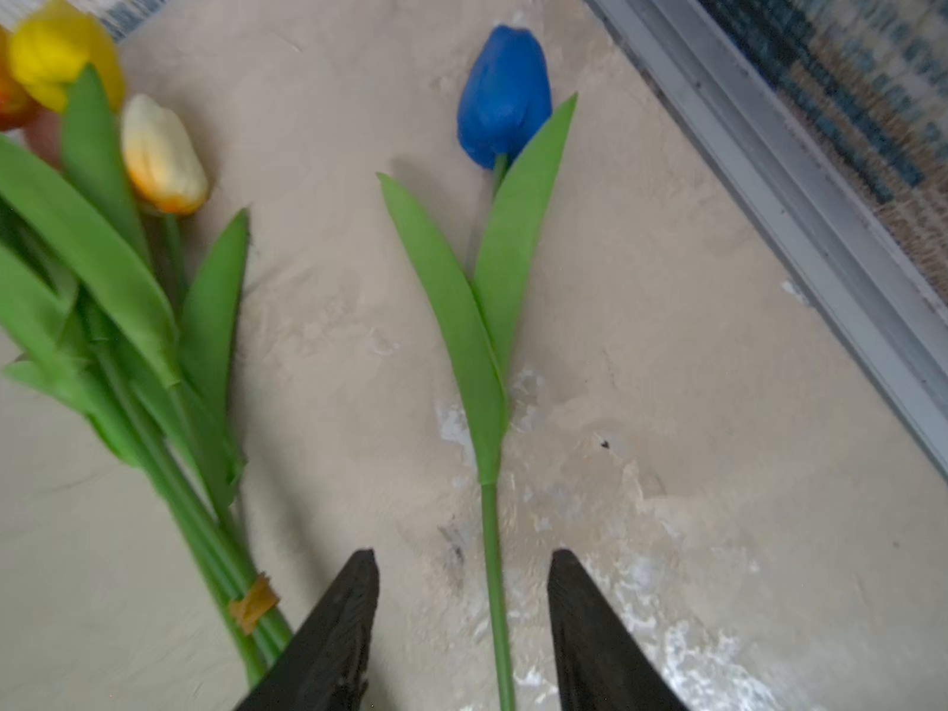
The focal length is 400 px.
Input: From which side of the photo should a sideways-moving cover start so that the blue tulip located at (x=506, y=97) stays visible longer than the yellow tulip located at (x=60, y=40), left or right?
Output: left
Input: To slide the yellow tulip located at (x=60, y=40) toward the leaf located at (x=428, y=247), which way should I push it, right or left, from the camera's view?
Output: right
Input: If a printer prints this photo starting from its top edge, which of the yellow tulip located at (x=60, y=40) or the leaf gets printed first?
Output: the yellow tulip
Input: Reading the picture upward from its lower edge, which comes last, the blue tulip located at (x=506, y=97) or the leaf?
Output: the blue tulip
